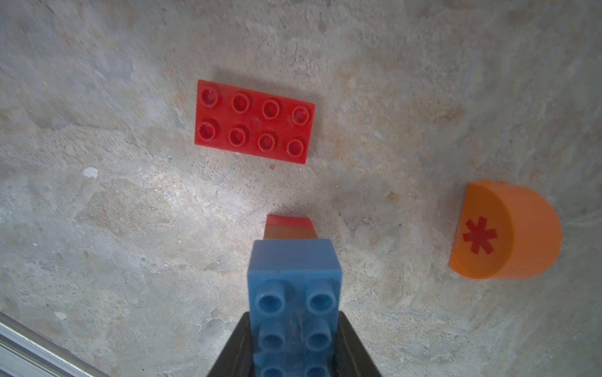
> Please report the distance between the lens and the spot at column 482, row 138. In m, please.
About 0.146 m from the camera.
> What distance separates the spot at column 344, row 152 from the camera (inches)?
I'd estimate 5.7 in.
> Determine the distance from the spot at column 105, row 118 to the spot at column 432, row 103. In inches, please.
The distance is about 8.2 in.
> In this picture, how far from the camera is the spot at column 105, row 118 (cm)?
Somewhere near 13.1 cm.
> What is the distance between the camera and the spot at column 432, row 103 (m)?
The depth is 0.139 m.
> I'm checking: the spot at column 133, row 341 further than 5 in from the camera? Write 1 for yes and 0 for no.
1
